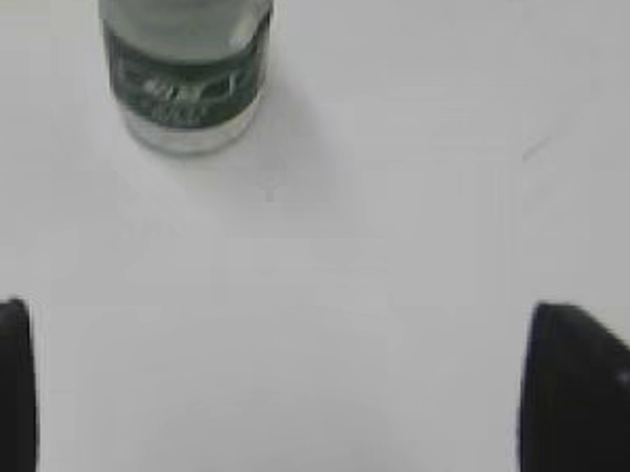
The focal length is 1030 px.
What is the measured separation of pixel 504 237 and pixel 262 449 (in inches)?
4.91

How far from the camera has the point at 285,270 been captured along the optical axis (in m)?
0.40

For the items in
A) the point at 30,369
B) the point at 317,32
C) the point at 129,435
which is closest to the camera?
the point at 30,369

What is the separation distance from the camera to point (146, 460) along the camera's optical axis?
36.7cm

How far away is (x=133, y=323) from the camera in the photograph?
0.39 metres

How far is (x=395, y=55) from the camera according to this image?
1.447 ft

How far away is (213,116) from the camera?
0.38 m

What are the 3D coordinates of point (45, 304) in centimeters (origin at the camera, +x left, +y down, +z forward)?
(10.0, 2.5, 38.5)

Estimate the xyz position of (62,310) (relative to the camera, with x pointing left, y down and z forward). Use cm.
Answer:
(9.3, 2.7, 38.4)

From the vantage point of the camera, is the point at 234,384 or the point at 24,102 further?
the point at 24,102

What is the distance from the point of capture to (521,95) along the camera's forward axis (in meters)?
0.44

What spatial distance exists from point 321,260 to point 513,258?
74 mm

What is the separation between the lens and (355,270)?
401 mm

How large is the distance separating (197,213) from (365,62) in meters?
0.10

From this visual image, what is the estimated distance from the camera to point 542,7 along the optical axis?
0.46 metres

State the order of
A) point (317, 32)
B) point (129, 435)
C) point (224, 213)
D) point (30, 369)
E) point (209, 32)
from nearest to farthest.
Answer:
point (30, 369) < point (209, 32) < point (129, 435) < point (224, 213) < point (317, 32)

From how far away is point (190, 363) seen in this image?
0.38m

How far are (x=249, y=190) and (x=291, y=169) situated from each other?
19 millimetres

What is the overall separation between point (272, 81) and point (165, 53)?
3.87 inches

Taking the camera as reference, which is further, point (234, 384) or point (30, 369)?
point (234, 384)

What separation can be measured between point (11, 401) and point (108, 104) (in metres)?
0.32

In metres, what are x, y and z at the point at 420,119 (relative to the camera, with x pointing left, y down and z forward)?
(-0.044, -0.048, 0.430)
